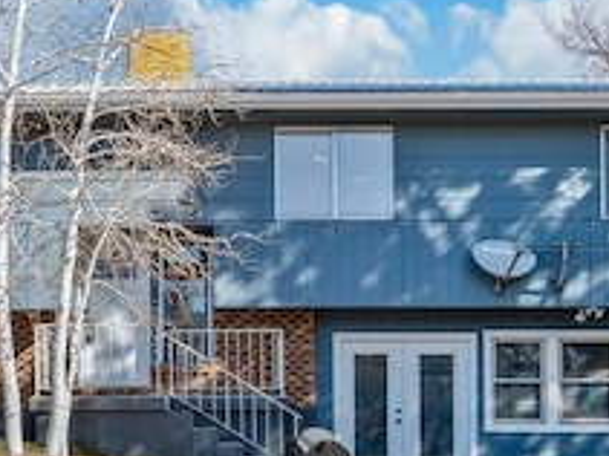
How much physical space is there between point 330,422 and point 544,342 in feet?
9.75

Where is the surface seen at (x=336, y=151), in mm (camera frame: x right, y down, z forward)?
(387, -976, 15618)

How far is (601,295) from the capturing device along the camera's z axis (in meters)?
15.6

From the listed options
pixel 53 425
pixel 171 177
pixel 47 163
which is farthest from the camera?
pixel 47 163

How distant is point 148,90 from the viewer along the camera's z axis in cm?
1096

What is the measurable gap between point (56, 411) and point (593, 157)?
874 cm

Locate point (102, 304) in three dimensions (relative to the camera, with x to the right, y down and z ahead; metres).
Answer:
(-2.47, 0.93, 14.47)

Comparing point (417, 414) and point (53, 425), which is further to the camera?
point (417, 414)

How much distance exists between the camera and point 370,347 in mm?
15607

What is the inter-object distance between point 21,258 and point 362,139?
205 inches

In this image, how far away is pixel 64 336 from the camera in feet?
31.6

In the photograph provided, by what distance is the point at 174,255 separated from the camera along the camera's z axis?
402 inches

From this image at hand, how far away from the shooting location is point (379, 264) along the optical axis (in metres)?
15.3

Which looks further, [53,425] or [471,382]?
[471,382]

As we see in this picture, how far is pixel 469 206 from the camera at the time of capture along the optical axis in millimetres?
15634

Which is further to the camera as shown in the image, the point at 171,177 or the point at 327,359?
the point at 327,359

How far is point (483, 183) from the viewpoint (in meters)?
15.7

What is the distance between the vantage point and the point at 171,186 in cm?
1212

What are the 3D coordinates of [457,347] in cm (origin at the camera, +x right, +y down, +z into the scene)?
(195, 155, 1572)

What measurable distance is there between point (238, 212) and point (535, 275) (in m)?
3.81

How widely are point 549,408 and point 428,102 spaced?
4.23 m

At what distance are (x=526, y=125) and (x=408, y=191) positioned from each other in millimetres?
1744

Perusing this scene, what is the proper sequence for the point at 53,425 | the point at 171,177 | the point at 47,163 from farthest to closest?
the point at 47,163 → the point at 171,177 → the point at 53,425
